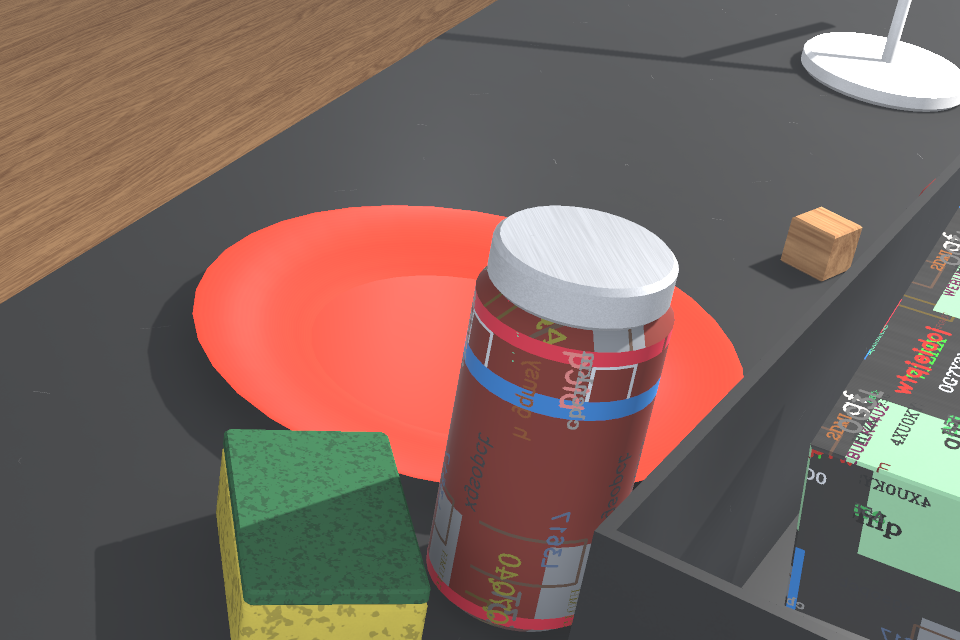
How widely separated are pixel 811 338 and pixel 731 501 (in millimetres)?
62

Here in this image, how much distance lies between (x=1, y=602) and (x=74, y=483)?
0.070m

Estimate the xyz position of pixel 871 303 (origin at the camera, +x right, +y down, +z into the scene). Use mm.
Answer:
(147, -6, 626)

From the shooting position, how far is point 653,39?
1147 millimetres

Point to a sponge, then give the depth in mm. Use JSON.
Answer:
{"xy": [317, 538], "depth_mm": 539}

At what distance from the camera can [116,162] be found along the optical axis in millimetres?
2309

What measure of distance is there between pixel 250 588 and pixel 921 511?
0.662 feet

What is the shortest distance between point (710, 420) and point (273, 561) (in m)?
0.147

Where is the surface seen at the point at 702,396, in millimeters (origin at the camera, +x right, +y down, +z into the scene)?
(94, 32, 706)

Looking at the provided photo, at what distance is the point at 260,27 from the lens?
286.3 centimetres

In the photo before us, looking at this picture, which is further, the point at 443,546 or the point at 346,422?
the point at 346,422

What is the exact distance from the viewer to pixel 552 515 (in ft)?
1.775

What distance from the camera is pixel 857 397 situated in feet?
1.553

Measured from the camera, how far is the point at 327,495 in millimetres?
560

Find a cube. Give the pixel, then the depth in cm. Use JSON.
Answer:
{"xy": [821, 243], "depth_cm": 84.6}

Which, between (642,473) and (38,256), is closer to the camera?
(642,473)

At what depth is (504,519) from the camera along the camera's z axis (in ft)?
1.787

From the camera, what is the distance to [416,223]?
2.645 feet

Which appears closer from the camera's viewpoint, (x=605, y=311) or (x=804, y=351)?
(x=605, y=311)
